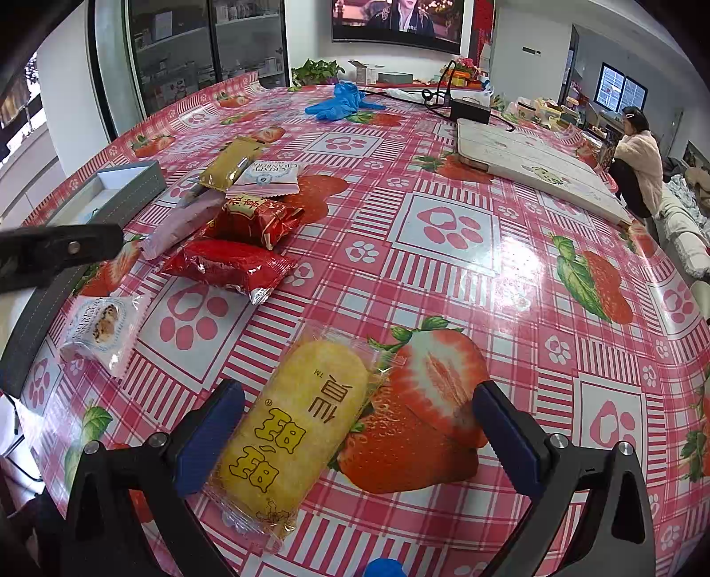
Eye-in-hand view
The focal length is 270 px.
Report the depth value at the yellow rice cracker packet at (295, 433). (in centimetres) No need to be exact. Maybe 9 centimetres.
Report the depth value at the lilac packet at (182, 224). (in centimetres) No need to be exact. Maybe 16 centimetres.
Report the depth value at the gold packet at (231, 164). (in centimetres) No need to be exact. Maybe 19 centimetres.
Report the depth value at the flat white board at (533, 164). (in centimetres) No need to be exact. Maybe 25 centimetres.
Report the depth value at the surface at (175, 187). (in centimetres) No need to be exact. Maybe 22 centimetres.
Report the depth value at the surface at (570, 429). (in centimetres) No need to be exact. Maybe 10 centimetres.
